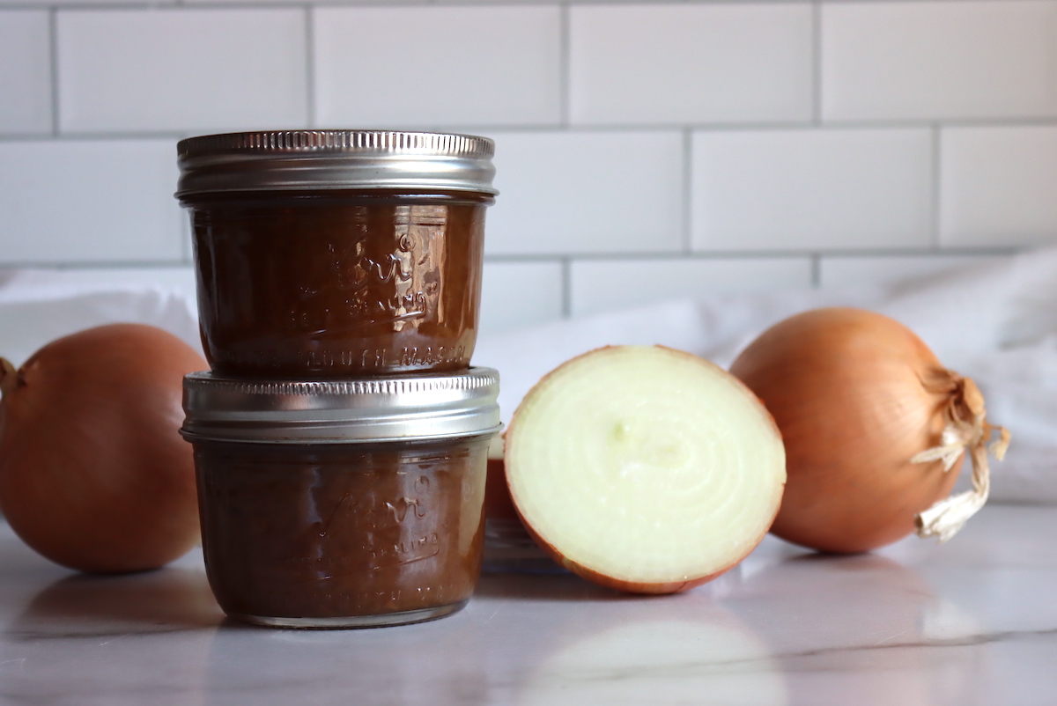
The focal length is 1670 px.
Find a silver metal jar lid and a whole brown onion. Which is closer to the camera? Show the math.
Silver metal jar lid: at (335, 162), depth ≈ 37.7 cm
Whole brown onion: at (866, 430), depth ≈ 45.0 cm
Comparison: 37.7 < 45.0
Closer: silver metal jar lid
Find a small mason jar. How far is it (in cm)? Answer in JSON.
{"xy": [338, 251], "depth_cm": 37.6}
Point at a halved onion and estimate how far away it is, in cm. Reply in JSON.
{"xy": [645, 468], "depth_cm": 42.7}
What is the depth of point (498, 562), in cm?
46.1
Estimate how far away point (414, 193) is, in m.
0.381
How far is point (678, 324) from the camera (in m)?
0.612
